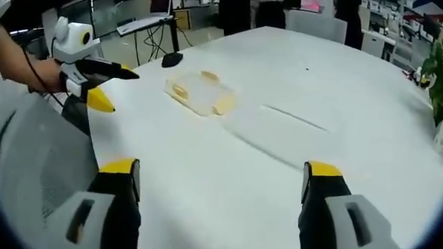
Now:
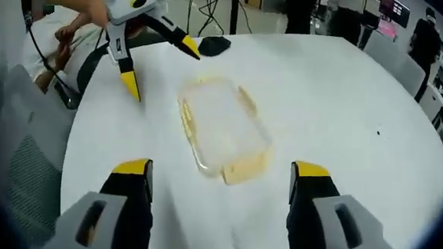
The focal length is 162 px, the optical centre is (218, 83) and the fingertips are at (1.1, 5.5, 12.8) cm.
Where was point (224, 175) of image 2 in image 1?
[214, 112]
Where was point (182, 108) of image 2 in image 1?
[173, 90]
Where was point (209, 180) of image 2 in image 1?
[207, 117]
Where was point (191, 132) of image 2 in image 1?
[185, 99]
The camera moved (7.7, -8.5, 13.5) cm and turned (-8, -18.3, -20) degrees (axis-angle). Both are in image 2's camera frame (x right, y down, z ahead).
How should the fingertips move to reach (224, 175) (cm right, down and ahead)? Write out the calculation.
Match in image 1: (214, 112)
Lens distortion: too large to triangulate
Estimated depth ≈ 17.5 cm
Right of the camera ≈ 0.7 cm
Down from the camera ≈ 11.3 cm
From the fingertips = (right, down, depth) − fingertips = (0.7, 11.3, 17.5) − (1.1, 5.5, 12.8) = (-0.4, 5.8, 4.7) cm
If I closed now, would that point be between the fingertips? no
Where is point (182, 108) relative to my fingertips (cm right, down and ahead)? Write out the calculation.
Match in image 1: (173, 90)
Lens distortion: small
Without the rotation = (173, 90) rotated by (8, 18.3, 20) degrees = (229, 61)
Disparity in x = 229 − 182 = 47 px
Pixels from centre = 229 − 218 = 11 px
Depth = (focal length × move right − pixels from centre × move ahead) ÷ disparity = (162 × 7.7 − 11 × 13.5) ÷ 47 = (1247.4 − 148.5) ÷ 47 = 1098.9 ÷ 47 = 23.4 cm
Right of the camera = (x − centre x) × depth ÷ focal length = (182 − 218) × 23.4 ÷ 162 = -5.2 cm
Down from the camera = (y − centre y) × depth ÷ focal length = (108 − 83) × 23.4 ÷ 162 = 3.6 cm
From the fingertips = (right, down, depth) − fingertips = (-5.2, 3.6, 23.4) − (1.1, 5.5, 12.8) = (-6.3, -1.9, 10.6) cm
If I closed now, would that point be between the fingertips? no
